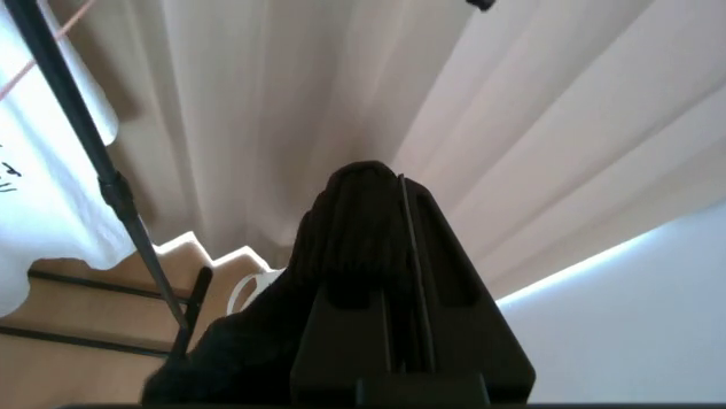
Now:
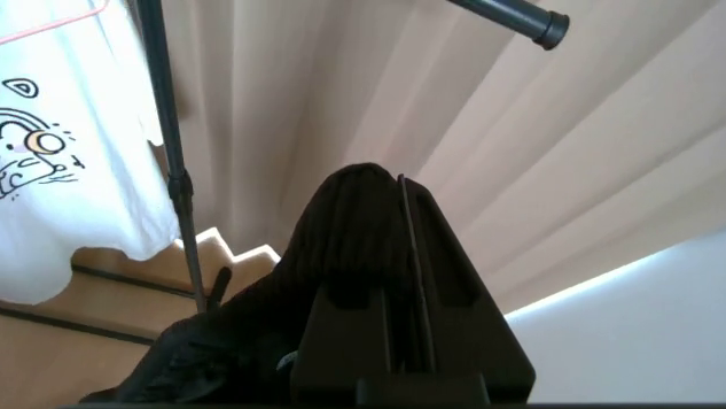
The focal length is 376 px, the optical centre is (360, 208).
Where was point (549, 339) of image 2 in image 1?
[545, 324]
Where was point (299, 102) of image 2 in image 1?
[256, 90]
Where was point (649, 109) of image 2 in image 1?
[635, 74]
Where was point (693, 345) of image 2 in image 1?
[692, 325]
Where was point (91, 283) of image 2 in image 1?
[64, 294]
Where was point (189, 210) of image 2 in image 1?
[134, 215]
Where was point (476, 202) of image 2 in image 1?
[457, 187]
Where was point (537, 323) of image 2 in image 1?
[530, 307]
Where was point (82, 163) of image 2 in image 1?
[16, 171]
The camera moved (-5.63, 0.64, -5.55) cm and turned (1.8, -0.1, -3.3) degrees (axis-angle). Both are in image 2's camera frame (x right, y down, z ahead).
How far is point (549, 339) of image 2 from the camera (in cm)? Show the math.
Match in image 1: (545, 324)
Lens distortion: small
With the camera's turn undone = (545, 324) rotated by (-1.8, 0.1, 3.3) degrees = (540, 348)
Disparity in x = 540 - 549 = -9 px, too small to triangulate
Depth by eye ~ 116.6 cm
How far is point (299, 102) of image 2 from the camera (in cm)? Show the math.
Match in image 1: (256, 90)
Lens distortion: small
With the camera's turn undone = (256, 90) rotated by (-1.8, 0.1, 3.3) degrees = (264, 97)
Disparity in x = 264 - 299 = -35 px
Pixels from centre = 264 - 360 = -96 px
Depth = (focal length * move right - pixels from centre * move ahead) / disparity = (376 * (-5.63) - (-96) * (-5.55)) / (-35) = (-2116.88 - 532.8) / (-35) = -2649.68 / (-35) = 75.7 cm
